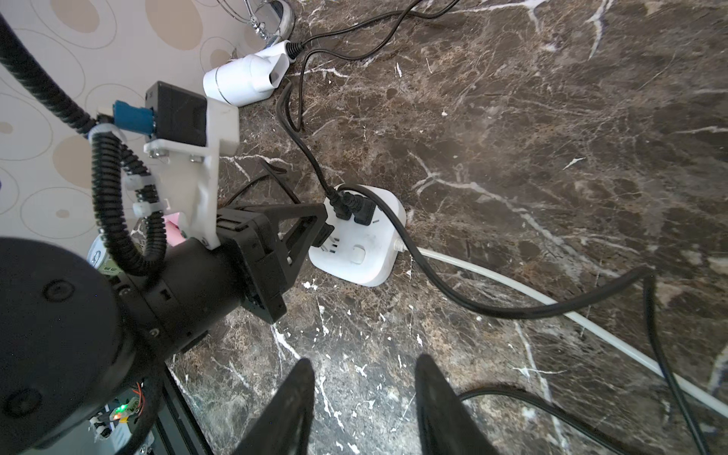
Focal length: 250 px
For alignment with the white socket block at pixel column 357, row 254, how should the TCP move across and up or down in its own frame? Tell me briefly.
You'd move 7 millimetres left and 52 millimetres down.
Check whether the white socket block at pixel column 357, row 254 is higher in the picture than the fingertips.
Yes.
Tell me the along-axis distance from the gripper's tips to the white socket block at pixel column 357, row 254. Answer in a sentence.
The forward distance from the fingertips along the gripper's pointing direction to the white socket block at pixel column 357, row 254 is 158 millimetres.
